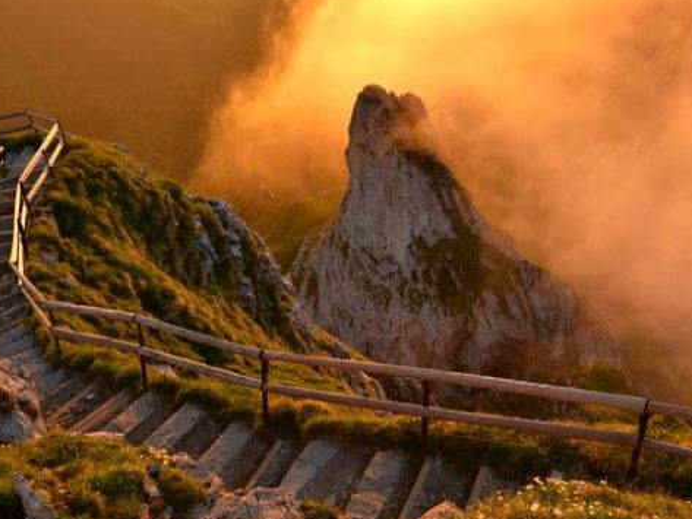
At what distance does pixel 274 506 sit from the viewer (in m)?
11.1

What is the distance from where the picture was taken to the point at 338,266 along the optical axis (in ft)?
246

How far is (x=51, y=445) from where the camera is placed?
454 inches

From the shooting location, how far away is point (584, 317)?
248 ft

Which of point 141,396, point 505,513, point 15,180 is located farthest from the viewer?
point 15,180

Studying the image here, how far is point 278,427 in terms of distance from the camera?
13.8 metres

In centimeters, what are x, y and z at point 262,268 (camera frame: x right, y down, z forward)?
(-435, 42, 3587)

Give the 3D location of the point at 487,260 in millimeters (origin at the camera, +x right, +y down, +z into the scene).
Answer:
(14446, 74, 70210)

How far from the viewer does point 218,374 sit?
14.6 m

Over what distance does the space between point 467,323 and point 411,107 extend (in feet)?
76.8

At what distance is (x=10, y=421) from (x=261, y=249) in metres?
26.2

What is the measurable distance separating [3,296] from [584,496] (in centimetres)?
1905

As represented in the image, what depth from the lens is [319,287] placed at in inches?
3018

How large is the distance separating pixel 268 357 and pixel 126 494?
11.9ft

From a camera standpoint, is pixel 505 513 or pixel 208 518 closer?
pixel 505 513

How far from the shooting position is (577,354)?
7379 centimetres

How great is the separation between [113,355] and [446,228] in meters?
54.7

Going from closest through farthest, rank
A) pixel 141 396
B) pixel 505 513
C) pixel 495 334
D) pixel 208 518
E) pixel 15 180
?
pixel 505 513 < pixel 208 518 < pixel 141 396 < pixel 15 180 < pixel 495 334

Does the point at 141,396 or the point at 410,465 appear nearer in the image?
the point at 410,465

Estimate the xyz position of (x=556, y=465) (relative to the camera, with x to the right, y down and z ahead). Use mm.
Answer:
(3432, 3340, 11496)

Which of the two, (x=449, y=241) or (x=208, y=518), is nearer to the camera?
(x=208, y=518)

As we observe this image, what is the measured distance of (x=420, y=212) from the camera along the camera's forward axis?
227 feet

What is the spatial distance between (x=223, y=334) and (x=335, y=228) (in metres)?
50.6
